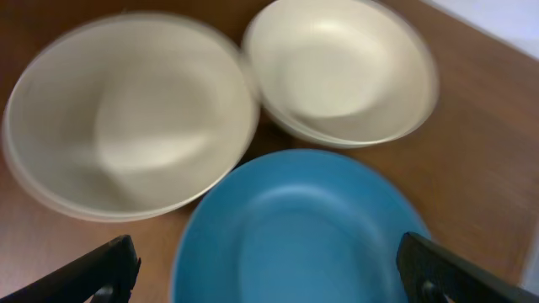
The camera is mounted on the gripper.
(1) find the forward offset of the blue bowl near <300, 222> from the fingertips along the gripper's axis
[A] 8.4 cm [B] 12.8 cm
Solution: B
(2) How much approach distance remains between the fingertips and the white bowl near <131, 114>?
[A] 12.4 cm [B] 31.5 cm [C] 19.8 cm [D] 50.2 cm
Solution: C
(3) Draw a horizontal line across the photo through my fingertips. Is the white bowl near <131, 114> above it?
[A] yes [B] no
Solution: A
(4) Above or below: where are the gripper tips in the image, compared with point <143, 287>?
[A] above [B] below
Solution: A
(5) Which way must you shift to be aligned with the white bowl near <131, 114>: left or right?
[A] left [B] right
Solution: A
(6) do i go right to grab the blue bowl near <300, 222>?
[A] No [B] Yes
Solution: B
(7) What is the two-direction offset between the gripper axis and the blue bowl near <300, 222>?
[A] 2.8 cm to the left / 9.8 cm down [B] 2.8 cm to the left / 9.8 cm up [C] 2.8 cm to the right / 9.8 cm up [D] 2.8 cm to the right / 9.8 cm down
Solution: D
